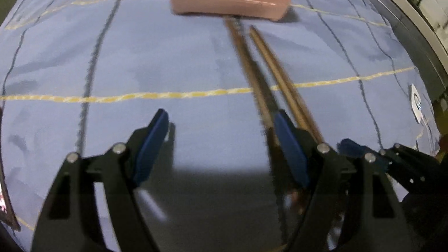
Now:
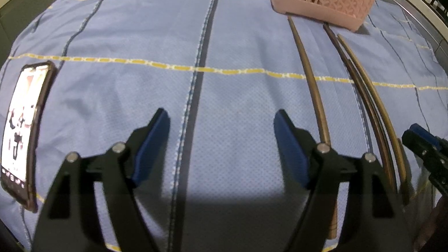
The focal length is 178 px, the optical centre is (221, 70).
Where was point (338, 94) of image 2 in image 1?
[230, 110]
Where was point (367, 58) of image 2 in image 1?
[289, 54]
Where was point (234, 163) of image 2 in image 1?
hidden
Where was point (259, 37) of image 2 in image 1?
[144, 52]
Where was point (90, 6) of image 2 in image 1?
[17, 38]
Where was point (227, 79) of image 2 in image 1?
[106, 108]
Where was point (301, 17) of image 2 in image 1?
[203, 15]
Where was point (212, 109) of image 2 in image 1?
[94, 139]
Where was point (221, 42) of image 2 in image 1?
[106, 66]
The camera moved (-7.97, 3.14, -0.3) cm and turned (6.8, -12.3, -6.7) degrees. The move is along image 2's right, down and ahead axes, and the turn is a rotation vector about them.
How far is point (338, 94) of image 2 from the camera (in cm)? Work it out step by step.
In image 1: (230, 110)
Lens distortion: too large to triangulate
Depth ≈ 14.5 cm
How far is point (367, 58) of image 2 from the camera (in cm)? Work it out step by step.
In image 1: (289, 54)
Lens distortion: too large to triangulate
Depth ≈ 18.5 cm
